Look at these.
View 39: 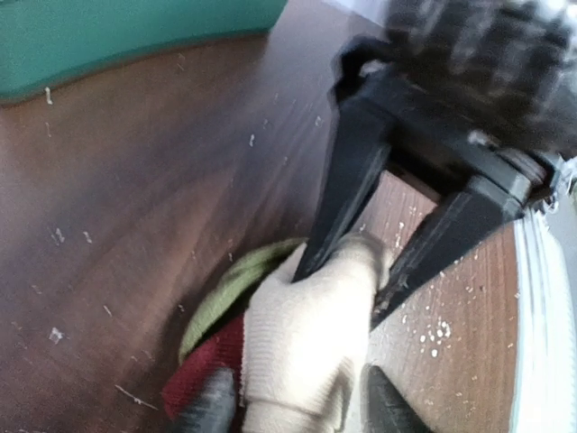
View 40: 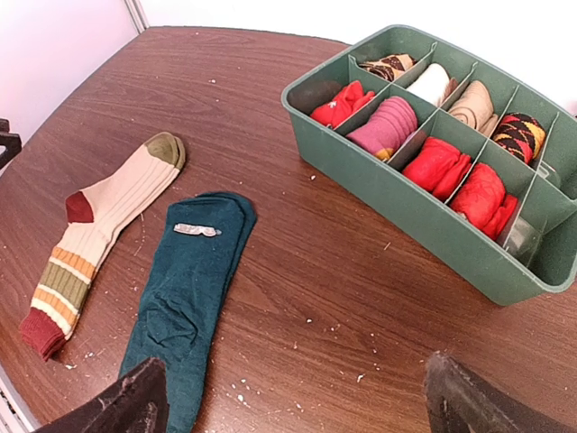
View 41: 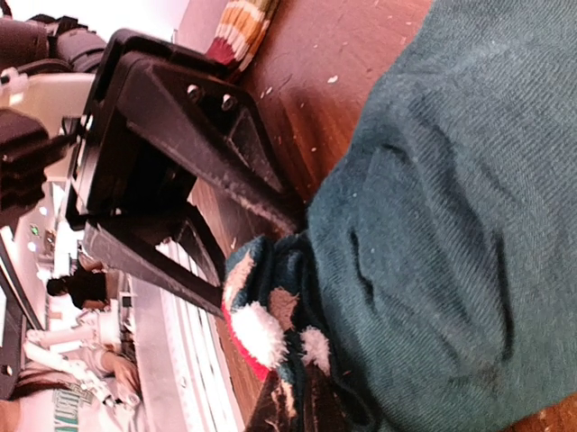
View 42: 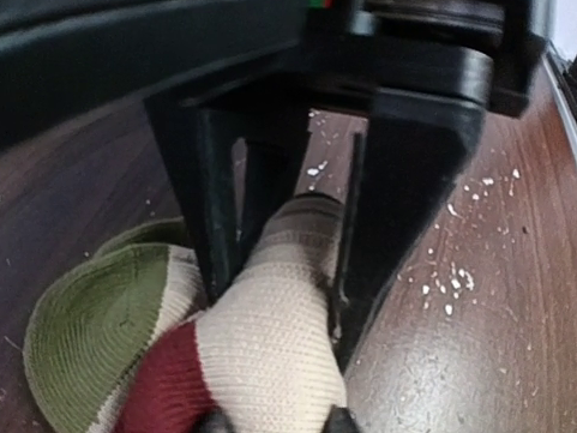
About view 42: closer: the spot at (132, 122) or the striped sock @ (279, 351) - the striped sock @ (279, 351)
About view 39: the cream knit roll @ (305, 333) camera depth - 9.4 centimetres
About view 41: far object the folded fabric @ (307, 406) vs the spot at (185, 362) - the spot at (185, 362)
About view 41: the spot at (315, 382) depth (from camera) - 7.3 centimetres
